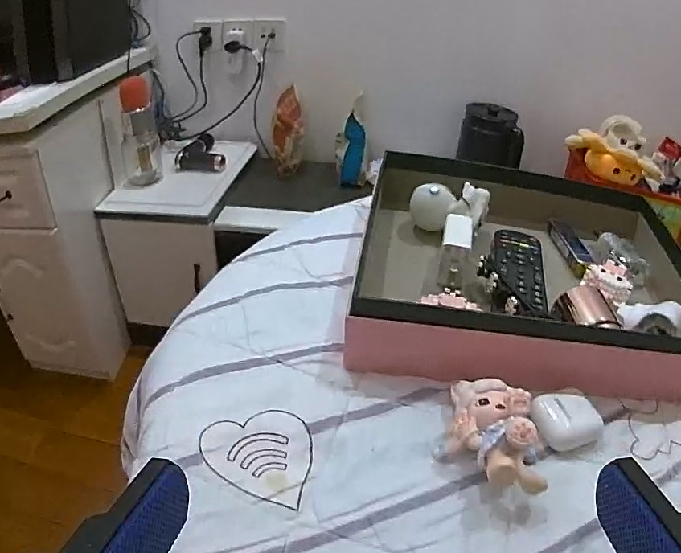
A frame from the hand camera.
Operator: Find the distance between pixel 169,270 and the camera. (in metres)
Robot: approx. 1.142 m
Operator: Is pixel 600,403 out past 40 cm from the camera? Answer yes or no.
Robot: no
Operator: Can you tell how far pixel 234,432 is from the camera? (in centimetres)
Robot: approx. 27.5 cm
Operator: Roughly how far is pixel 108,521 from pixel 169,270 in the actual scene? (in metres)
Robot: approx. 1.125 m
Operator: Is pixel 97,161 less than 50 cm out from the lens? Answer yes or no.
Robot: no
